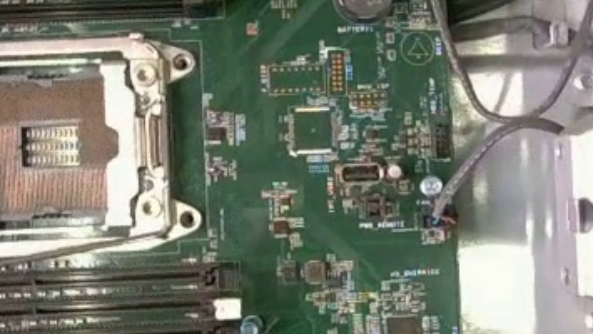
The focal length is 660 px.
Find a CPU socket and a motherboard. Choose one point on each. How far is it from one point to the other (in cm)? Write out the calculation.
CPU socket: pixel (45, 132), depth ≈ 23.1 cm
Motherboard: pixel (97, 186), depth ≈ 23.1 cm
Gap in the image plane ≈ 2.6 cm
Depth gap = 23.1 - 23.1 = 0.0 cm
Total distance = √(gap in the image plane² + depth gap²) = √(2.6² + 0.0²) = 2.6 cm
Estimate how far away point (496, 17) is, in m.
0.26
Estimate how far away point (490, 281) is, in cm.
24.9
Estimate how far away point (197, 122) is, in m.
0.24
